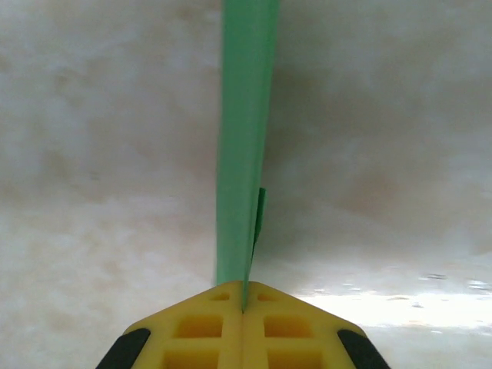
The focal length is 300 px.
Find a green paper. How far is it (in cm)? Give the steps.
Location: (248, 21)
Edges: (218, 153), (262, 155)
Size in pixels = √((262 - 218)² + (155 - 153)²) = 44 px
True size ≈ 2.4 cm
Distance from the camera = focal length × true size / size in pixels = 300 × 2.4 / 44 = 16.4 cm
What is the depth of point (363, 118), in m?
0.140
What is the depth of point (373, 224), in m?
0.142
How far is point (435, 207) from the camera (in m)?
0.133
